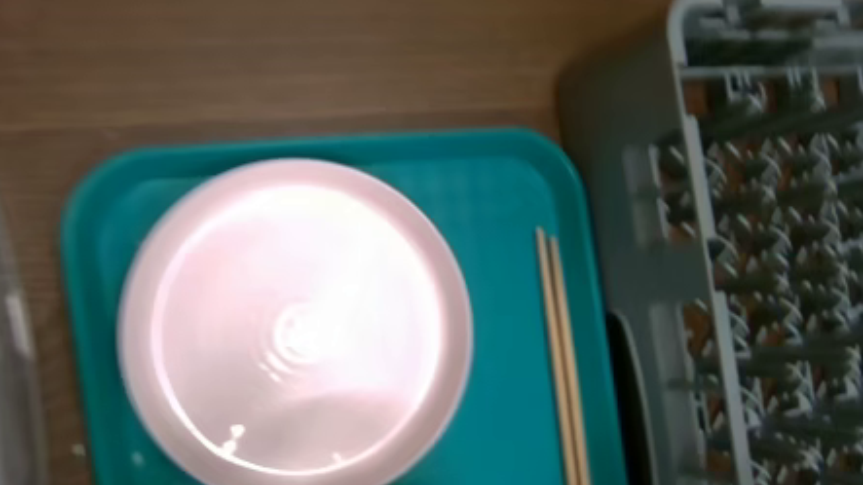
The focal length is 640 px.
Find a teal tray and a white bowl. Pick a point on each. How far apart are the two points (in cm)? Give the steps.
Teal tray: at (487, 180), depth ≈ 40.5 cm
White bowl: at (299, 322), depth ≈ 35.7 cm
Offset in the image plane ≈ 14.3 cm
Depth offset = 40.5 - 35.7 = 4.8 cm
Total distance = √(offset in the image plane² + depth offset²) = √(14.3² + 4.8²) = 15.1 cm
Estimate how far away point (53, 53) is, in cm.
32.5
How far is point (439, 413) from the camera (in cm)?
37.4
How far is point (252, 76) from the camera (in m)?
0.360
